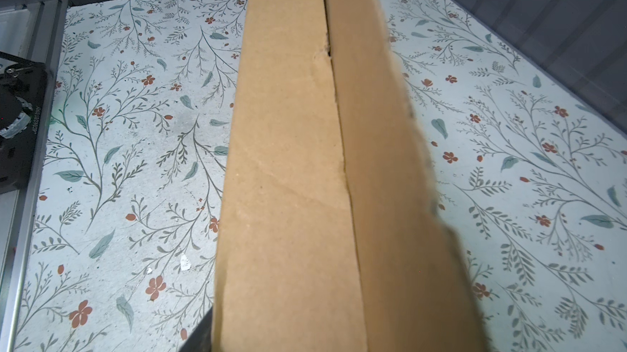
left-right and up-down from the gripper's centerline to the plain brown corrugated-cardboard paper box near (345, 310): Right by 1.7 cm, up by 2.3 cm
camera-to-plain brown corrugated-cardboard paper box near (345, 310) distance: 7.0 cm
